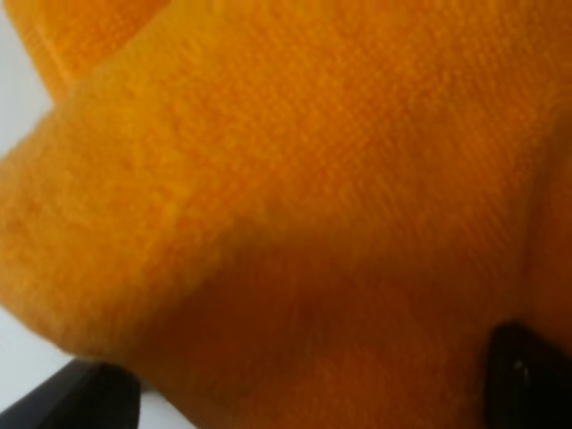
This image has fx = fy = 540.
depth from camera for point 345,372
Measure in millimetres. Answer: about 109 mm
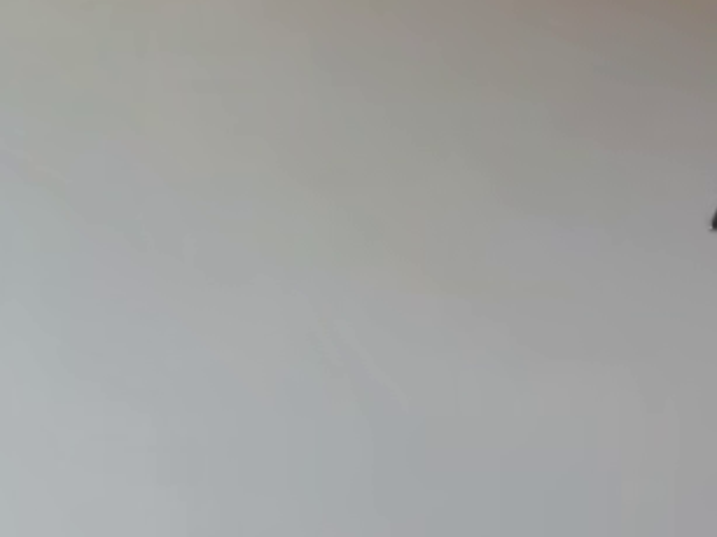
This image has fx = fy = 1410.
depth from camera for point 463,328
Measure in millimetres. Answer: about 213 mm
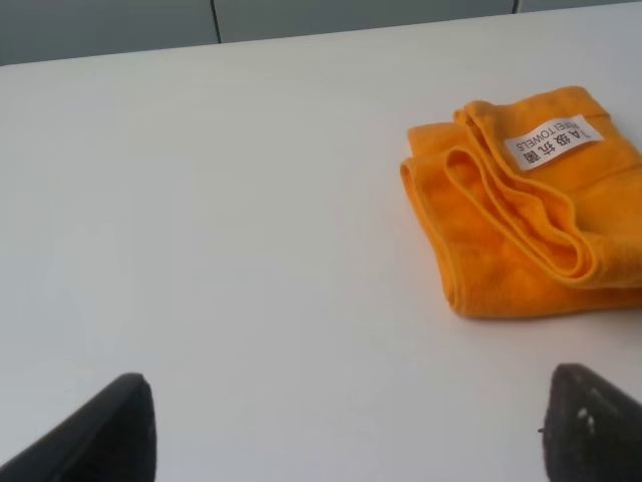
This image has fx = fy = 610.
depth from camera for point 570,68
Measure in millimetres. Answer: about 622 mm
